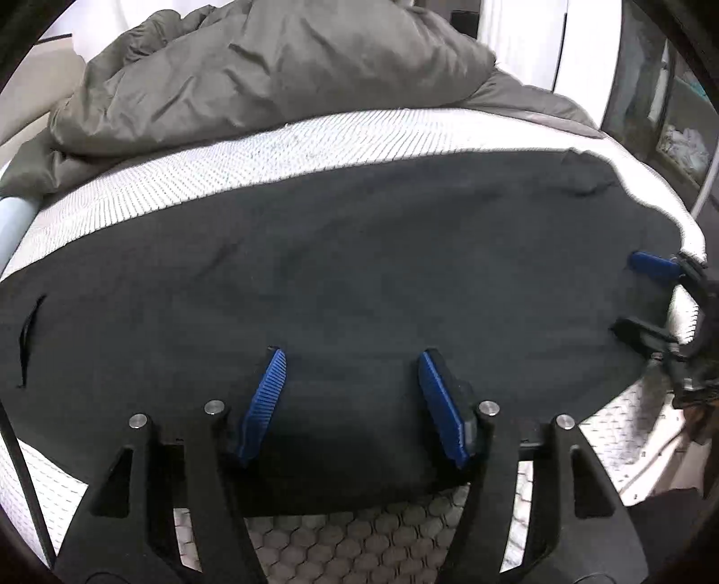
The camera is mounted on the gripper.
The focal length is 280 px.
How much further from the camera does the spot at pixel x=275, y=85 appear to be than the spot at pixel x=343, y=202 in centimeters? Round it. 15 centimeters
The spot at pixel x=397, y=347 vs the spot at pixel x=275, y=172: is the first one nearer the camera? Yes
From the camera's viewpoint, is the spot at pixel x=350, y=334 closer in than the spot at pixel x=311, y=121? Yes
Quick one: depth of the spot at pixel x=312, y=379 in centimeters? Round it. 13 centimeters
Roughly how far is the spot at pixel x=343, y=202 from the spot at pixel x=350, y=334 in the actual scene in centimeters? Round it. 12 centimeters
